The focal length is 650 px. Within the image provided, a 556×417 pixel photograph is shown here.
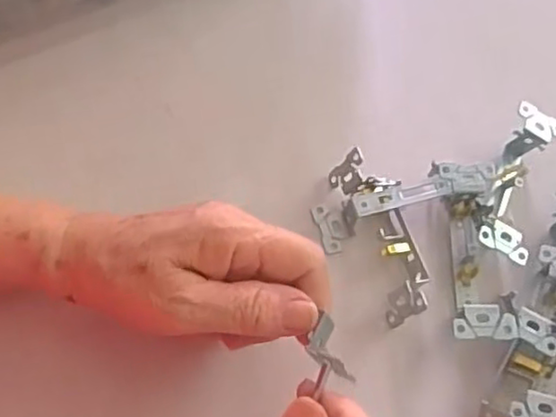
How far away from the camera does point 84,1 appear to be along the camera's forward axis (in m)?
0.459

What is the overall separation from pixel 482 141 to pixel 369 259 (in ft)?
0.380

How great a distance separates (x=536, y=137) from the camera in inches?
16.56

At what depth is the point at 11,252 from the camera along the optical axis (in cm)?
31.0

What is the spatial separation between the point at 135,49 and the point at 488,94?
0.245 meters

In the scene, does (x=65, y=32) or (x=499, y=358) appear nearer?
(x=499, y=358)

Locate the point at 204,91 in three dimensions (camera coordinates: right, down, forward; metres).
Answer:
(-0.050, -0.078, 0.440)

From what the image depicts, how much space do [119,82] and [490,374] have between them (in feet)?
0.970

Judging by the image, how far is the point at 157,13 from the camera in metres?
0.468

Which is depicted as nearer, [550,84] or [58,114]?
[58,114]

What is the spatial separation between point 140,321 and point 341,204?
0.525 feet

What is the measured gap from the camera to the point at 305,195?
16.14 inches

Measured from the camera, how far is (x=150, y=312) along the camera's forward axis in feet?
0.964

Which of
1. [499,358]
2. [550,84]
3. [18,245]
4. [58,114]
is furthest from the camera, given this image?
[550,84]

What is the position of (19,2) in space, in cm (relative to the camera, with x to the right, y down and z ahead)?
(-16.7, -13.3, 41.8)

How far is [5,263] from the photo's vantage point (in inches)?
12.27

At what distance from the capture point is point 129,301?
0.296 m

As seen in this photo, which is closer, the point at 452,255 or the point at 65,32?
the point at 452,255

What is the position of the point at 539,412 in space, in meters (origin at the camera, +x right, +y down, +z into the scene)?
(0.135, 0.105, 0.339)

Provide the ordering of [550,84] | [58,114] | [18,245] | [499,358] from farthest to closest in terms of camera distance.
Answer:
[550,84] → [58,114] → [499,358] → [18,245]

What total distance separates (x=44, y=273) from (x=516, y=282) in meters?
0.270

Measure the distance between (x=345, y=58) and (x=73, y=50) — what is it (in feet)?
0.619

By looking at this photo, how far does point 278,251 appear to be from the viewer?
0.994 ft
